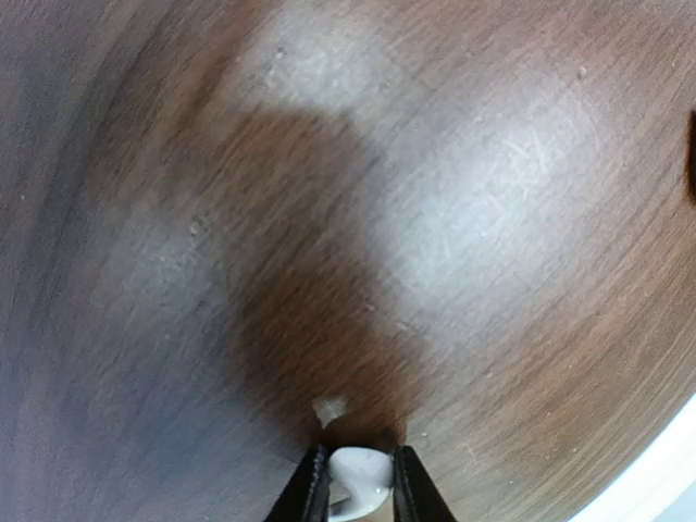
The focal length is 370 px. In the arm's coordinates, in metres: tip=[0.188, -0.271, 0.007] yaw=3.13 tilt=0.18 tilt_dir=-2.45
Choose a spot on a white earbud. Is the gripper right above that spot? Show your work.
White earbud: at (361, 481)
Spot straight below the gripper: (361, 461)
Error right in the image ≈ 0.000 m
Error up in the image ≈ 0.000 m
Image right, in the arm's axes = (cos(yaw), sin(yaw)) = (cos(3.13), sin(3.13)) = (-1.000, 0.012)
Image up, in the arm's axes = (-sin(yaw), cos(yaw)) = (-0.012, -1.000)
Move = error right × image right + error up × image up = 0.000 × (-1.000, 0.012) + 0.000 × (-0.012, -1.000) = (0.000, 0.000) m
New position = tip + move = (0.188, -0.271) + (0.000, 0.000) = (0.188, -0.271) m
Distance to move = √(0.000² + 0.000²) = 0.000 m
Lined up (within 0.02 m)? 0.000 < 0.02, so yes
